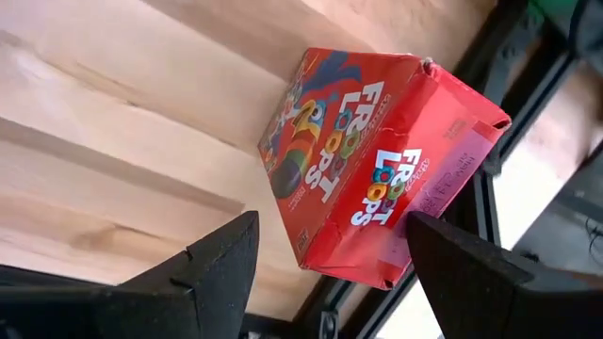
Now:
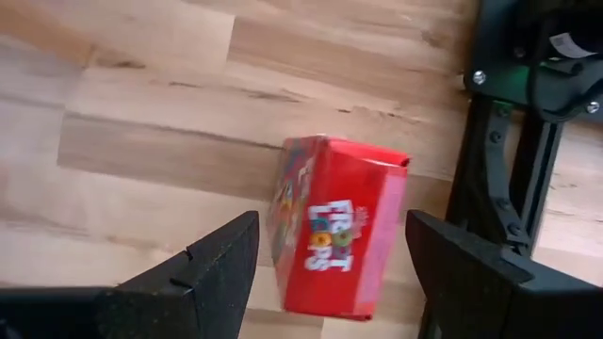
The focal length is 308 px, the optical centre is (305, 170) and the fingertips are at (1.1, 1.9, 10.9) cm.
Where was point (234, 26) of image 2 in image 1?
out of view
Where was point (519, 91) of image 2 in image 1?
[566, 7]
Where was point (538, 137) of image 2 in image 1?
[549, 66]
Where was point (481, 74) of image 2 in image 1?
out of view
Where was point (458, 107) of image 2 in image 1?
[481, 7]
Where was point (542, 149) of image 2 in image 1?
[548, 80]
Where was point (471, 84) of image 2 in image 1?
out of view
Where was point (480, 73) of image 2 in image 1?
out of view
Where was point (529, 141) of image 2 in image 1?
[537, 68]
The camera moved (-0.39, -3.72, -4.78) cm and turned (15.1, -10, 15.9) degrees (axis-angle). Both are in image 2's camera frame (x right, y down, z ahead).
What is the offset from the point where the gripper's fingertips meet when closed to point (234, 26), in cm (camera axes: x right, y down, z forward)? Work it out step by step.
In image 1: out of view, so can't triangulate
Estimated depth: about 22.3 cm
Right of the camera = (x - centre x) * depth / focal length = (234 - 305) * 22.3 / 308 = -5.1 cm
Down from the camera = (y - centre y) * depth / focal length = (26 - 170) * 22.3 / 308 = -10.4 cm
From the fingertips = (right, down, depth) - fingertips = (-5.1, -10.4, 22.3) - (1.1, 1.9, 10.9) = (-6.2, -12.3, 11.4) cm
Is that point where the fingertips would close? no
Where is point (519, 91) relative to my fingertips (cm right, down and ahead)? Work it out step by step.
In image 1: (566, 7)
Lens distortion: small
Corrected for the turn = (566, 7) rotated by (-15.1, 10, -15.9) degrees = (579, 12)
Parallax in y = 12 - 91 = -79 px
Pixels from centre = 12 - 170 = -158 px
Depth = (focal length * move down - pixels from centre * move ahead) / parallax = (308 * (-3.72) - (-158) * (-4.78)) / (-79) = (-1145.76 - 755.24) / (-79) = -1901 / (-79) = 24.1 cm
Right of the camera: about 17.0 cm
Down from the camera: about -6.3 cm
From the fingertips = (right, down, depth) - fingertips = (17.0, -6.3, 24.1) - (1.1, 1.9, 10.9) = (15.9, -8.2, 13.2) cm
Is that point where the fingertips would close? no
